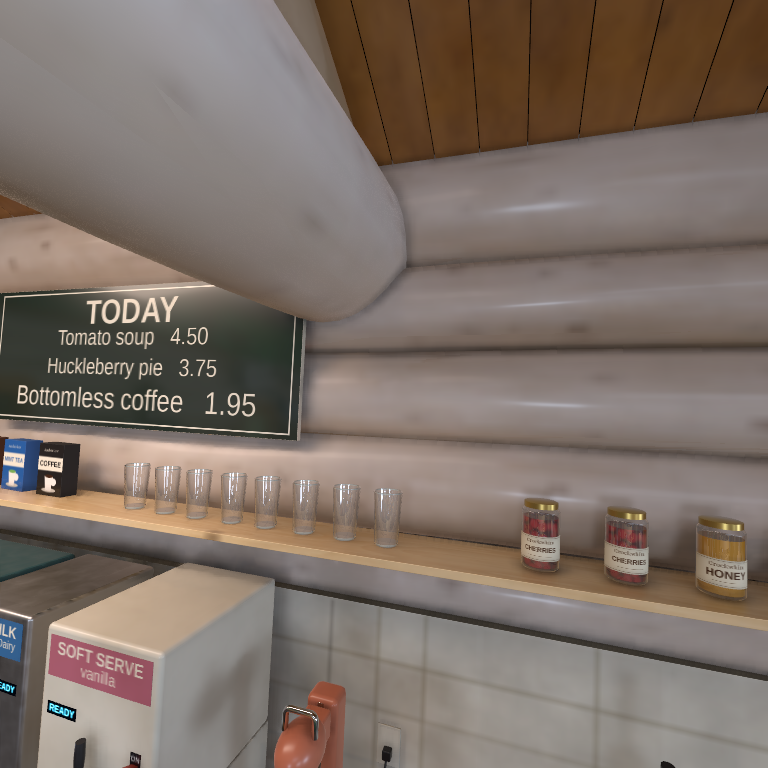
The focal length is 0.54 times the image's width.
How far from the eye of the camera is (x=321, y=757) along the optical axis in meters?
0.890

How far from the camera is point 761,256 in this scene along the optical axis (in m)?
1.096

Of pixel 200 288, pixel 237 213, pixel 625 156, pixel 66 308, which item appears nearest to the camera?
pixel 237 213

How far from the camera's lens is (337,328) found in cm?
143.3

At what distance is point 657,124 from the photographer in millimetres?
1177

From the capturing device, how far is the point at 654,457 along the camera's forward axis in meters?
1.165

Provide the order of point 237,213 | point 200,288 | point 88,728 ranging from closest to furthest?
point 237,213 < point 88,728 < point 200,288

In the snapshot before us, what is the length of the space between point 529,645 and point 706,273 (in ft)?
3.562

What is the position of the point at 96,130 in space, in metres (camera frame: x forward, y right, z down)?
(0.517, -0.345, -0.304)

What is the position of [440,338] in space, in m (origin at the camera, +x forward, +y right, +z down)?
(1.353, 0.178, -0.143)

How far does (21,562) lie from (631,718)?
6.231ft

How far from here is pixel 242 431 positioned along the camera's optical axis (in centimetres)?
147.0

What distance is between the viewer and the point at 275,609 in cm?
139.7

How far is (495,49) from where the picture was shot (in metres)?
1.091

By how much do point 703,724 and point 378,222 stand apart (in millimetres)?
1477

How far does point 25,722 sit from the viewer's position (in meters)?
1.061

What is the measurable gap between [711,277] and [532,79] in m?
0.695

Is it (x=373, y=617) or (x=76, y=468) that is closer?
(x=373, y=617)

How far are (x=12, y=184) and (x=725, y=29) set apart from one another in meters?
1.443

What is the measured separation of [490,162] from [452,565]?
3.786ft

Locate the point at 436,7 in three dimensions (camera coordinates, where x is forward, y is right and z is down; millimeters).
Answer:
(1038, 127, -908)

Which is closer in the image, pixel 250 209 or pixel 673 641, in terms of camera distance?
pixel 250 209

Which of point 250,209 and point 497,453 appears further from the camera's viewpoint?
point 497,453
